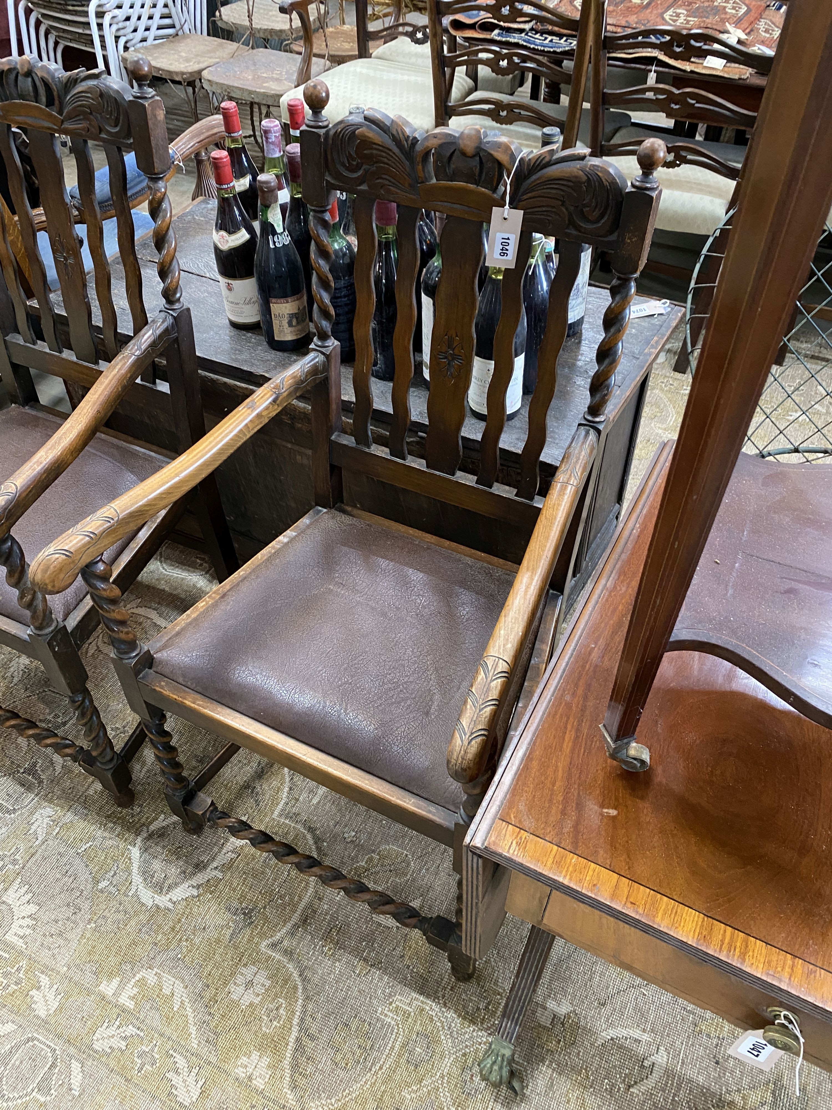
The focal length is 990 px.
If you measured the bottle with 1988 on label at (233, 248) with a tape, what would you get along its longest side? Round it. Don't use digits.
twenty-nine centimetres

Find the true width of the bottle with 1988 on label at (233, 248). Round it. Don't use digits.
six centimetres

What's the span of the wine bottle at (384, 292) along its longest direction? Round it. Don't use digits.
twenty-seven centimetres

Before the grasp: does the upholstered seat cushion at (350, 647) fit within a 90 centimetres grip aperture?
yes

